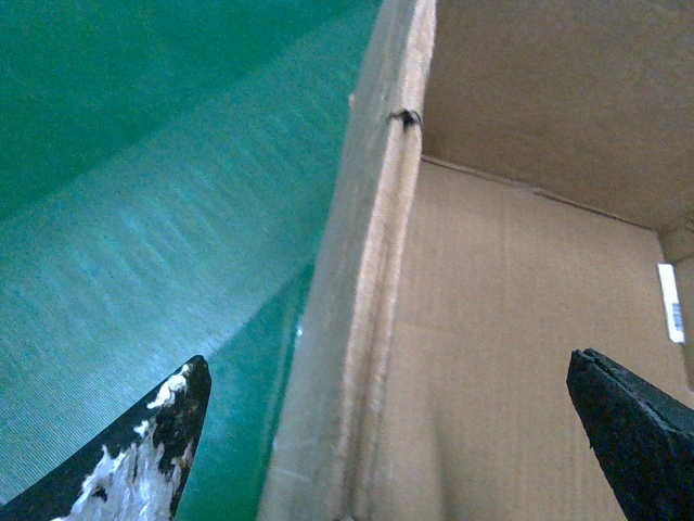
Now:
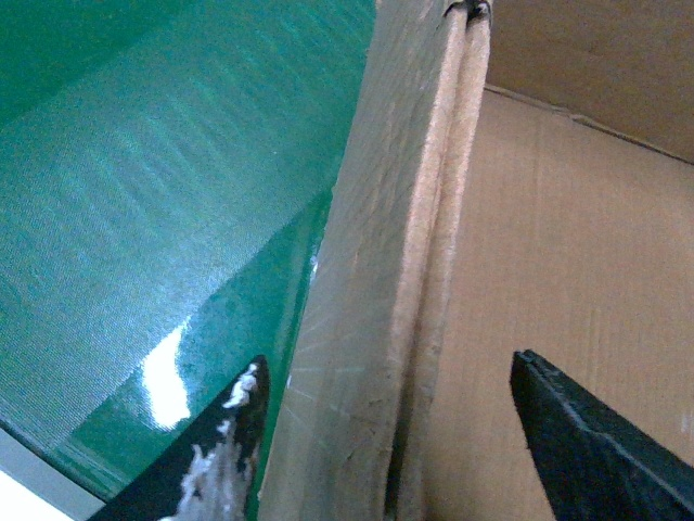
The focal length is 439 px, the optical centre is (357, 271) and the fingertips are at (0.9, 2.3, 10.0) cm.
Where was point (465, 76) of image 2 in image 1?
[404, 166]
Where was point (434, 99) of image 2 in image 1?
[378, 184]
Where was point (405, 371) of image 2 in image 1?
[357, 393]
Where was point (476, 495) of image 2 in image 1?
out of view
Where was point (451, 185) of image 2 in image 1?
[393, 247]
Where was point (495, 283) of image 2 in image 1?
[473, 344]
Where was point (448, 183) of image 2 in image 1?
[391, 247]
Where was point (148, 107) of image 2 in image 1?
[150, 192]
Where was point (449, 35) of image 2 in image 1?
[389, 137]
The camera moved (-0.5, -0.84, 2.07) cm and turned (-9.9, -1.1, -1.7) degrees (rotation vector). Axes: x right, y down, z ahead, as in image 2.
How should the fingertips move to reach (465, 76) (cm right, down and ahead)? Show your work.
In image 1: (404, 166)
Lens distortion: small
Without the rotation = (404, 166) rotated by (9.9, 1.1, 1.7) degrees = (420, 83)
Parallax in x = 420 - 465 = -45 px
Pixels from centre = 420 - 357 = 63 px
Depth = (focal length · move right - pixels from centre · move ahead) / parallax = (439 · (-0.5) - 63 · 2.07) / (-45) = (-219.5 - 130.41) / (-45) = -349.91 / (-45) = 7.8 cm
Right of the camera = (x - centre x) · depth / focal length = (465 - 357) · 7.8 / 439 = 1.9 cm
Down from the camera = (y - centre y) · depth / focal length = (76 - 271) · 7.8 / 439 = -3.5 cm
From the fingertips = (right, down, depth) - fingertips = (1.9, -3.5, 7.8) - (0.9, 2.3, 10.0) = (1.0, -5.8, -2.2) cm
Would the fingertips close on that exact spot? no
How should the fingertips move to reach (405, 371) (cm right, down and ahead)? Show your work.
In image 1: (357, 393)
Lens distortion: small
Without the rotation = (357, 393) rotated by (9.9, 1.1, 1.7) degrees = (363, 314)
Parallax in y = 314 - 371 = -57 px
Pixels from centre = 314 - 271 = 43 px
Depth = (focal length · move down - pixels from centre · move ahead) / parallax = (439 · (-0.84) - 43 · 2.07) / (-57) = (-368.76 - 89.01) / (-57) = -457.77 / (-57) = 8.0 cm
Right of the camera = (x - centre x) · depth / focal length = (405 - 357) · 8.0 / 439 = 0.9 cm
Down from the camera = (y - centre y) · depth / focal length = (371 - 271) · 8.0 / 439 = 1.8 cm
From the fingertips = (right, down, depth) - fingertips = (0.9, 1.8, 8.0) - (0.9, 2.3, 10.0) = (0.0, -0.5, -2.0) cm
Would the fingertips close on that exact spot? maybe
